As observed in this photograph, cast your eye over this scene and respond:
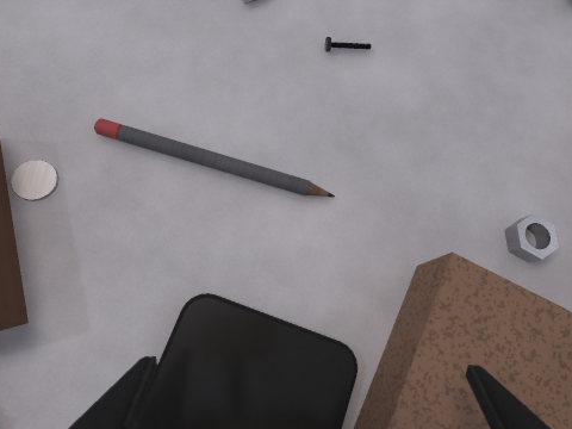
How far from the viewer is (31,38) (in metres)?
0.21

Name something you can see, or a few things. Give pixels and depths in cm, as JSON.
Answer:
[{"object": "bolt", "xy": [344, 45], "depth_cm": 22.0}, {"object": "coin", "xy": [35, 180], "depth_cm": 18.7}, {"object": "pen", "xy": [207, 159], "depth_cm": 19.2}, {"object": "nut", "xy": [540, 235], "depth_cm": 20.3}]

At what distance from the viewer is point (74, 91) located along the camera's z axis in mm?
202

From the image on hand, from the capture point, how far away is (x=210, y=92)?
209 mm

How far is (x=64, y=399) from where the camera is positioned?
16.7cm

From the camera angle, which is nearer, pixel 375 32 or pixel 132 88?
pixel 132 88

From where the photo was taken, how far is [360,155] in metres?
0.21

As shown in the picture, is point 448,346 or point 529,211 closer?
point 448,346

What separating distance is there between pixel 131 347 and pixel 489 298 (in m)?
0.14

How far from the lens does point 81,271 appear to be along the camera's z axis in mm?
181

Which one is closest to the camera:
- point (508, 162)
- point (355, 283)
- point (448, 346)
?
point (448, 346)

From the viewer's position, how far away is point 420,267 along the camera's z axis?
0.19m

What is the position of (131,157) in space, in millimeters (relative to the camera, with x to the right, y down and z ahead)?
(-71, -26, 196)

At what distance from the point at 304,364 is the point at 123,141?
0.13 meters

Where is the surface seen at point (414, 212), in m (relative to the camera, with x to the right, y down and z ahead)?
(0.062, -0.001, 0.203)

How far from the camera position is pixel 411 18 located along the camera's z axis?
0.771ft

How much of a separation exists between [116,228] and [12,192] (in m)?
0.05

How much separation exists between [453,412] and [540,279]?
0.09 meters
